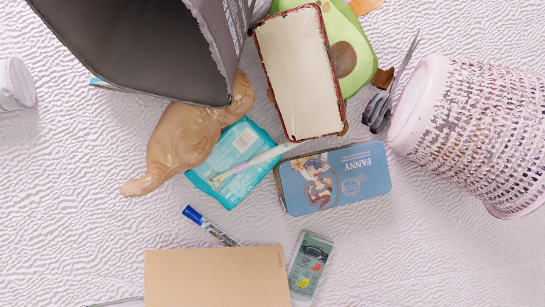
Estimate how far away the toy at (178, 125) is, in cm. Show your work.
Edges: (241, 69), (127, 197)
True size across the line of sight: about 23.5 cm
Apparent size = sqrt((241 - 127)^2 + (197 - 69)^2) = 171 px
Focal length: about 390 px
Distance = focal length * true size / apparent size = 390 * 23.5 / 171 = 53.6 cm
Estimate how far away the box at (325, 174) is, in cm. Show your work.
Edges: (277, 190), (387, 164)
True size across the line of sight: about 17.6 cm
Apparent size = sqrt((387 - 277)^2 + (190 - 164)^2) = 113 px
Distance = focal length * true size / apparent size = 390 * 17.6 / 113 = 60.7 cm
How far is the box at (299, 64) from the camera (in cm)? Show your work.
Edges: (285, 10), (317, 138)
True size across the line of sight: about 17.2 cm
Apparent size = sqrt((317 - 285)^2 + (138 - 10)^2) = 132 px
Distance = focal length * true size / apparent size = 390 * 17.2 / 132 = 50.8 cm
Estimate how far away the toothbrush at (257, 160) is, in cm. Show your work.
Edges: (214, 190), (307, 140)
True size across the line of sight: about 15.1 cm
Apparent size = sqrt((307 - 214)^2 + (190 - 140)^2) = 106 px
Distance = focal length * true size / apparent size = 390 * 15.1 / 106 = 55.6 cm
